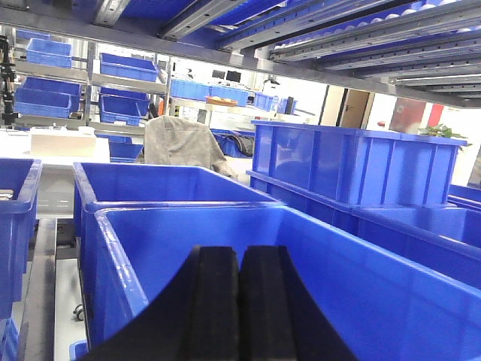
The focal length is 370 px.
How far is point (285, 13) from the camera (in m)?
0.76
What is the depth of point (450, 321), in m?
0.38
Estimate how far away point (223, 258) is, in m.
0.11
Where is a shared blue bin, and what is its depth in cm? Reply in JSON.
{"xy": [356, 167], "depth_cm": 77.3}
